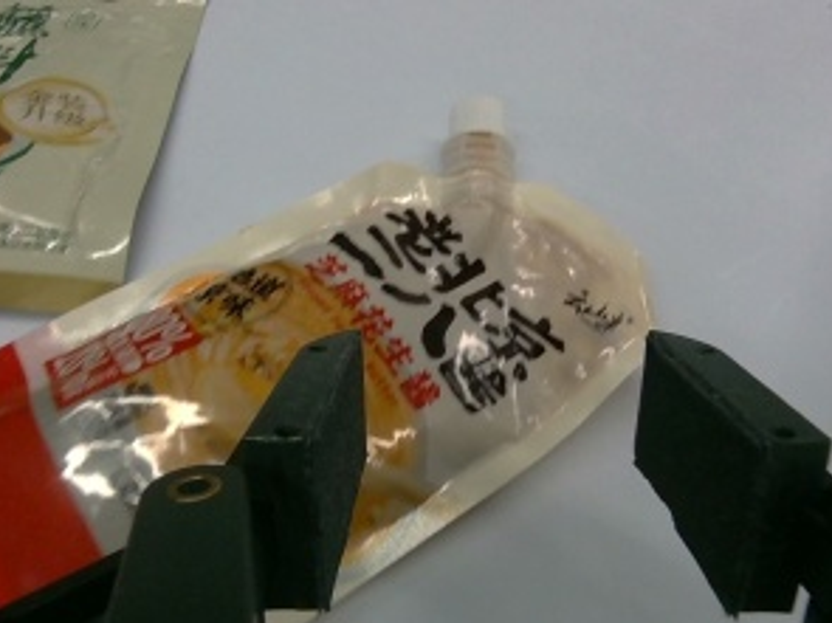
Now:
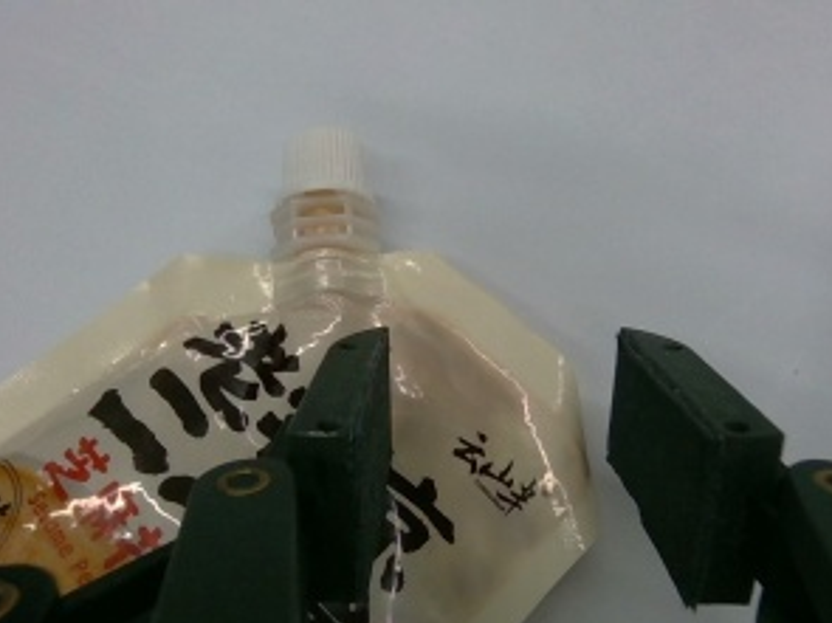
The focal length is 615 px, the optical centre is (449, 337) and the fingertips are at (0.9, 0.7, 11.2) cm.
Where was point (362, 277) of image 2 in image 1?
[503, 194]
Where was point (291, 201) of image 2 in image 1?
[462, 137]
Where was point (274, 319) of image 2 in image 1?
[443, 212]
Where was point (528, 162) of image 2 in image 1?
[612, 144]
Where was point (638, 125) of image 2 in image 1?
[686, 136]
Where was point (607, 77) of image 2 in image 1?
[666, 103]
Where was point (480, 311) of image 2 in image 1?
[581, 225]
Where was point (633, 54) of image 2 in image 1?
[684, 91]
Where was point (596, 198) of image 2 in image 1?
[655, 175]
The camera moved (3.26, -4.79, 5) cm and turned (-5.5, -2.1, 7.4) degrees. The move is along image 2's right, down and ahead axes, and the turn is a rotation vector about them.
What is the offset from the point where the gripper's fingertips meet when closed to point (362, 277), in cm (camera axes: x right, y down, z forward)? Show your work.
Same point in image 1: (503, 194)
Lens distortion: small
With the camera's turn undone = (503, 194) rotated by (5.5, 2.1, -7.4) degrees = (504, 122)
Disparity in y = 122 − 277 = -155 px
Pixels from centre = 122 − 337 = -215 px
Depth = (focal length × move down − pixels from centre × move ahead) ÷ disparity = (615 × (-4.79) − (-215) × 5) ÷ (-155) = (-2945.85 − (-1075)) ÷ (-155) = -1870.85 ÷ (-155) = 12.1 cm
Right of the camera = (x − centre x) × depth ÷ focal length = (362 − 449) × 12.1 ÷ 615 = -1.7 cm
Down from the camera = (y − centre y) × depth ÷ focal length = (277 − 337) × 12.1 ÷ 615 = -1.2 cm
From the fingertips = (right, down, depth) − fingertips = (-1.7, -1.2, 12.1) − (0.9, 0.7, 11.2) = (-2.6, -1.9, 0.9) cm
If I closed now, would that point be between the fingertips? maybe
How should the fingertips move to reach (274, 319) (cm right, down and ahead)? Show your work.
Same point in image 1: (443, 212)
Lens distortion: small
With the camera's turn undone = (443, 212) rotated by (5.5, 2.1, -7.4) degrees = (445, 150)
Disparity in x = 445 − 274 = 171 px
Pixels from centre = 445 − 449 = -4 px
Depth = (focal length × move right − pixels from centre × move ahead) ÷ disparity = (615 × 3.26 − (-4) × 5) ÷ 171 = (2004.9 − (-20)) ÷ 171 = 2024.9 ÷ 171 = 11.8 cm
Right of the camera = (x − centre x) × depth ÷ focal length = (274 − 449) × 11.8 ÷ 615 = -3.4 cm
Down from the camera = (y − centre y) × depth ÷ focal length = (319 − 337) × 11.8 ÷ 615 = -0.3 cm
From the fingertips = (right, down, depth) − fingertips = (-3.4, -0.3, 11.8) − (0.9, 0.7, 11.2) = (-4.3, -1.0, 0.6) cm
If I closed now, would that point be between the fingertips? maybe
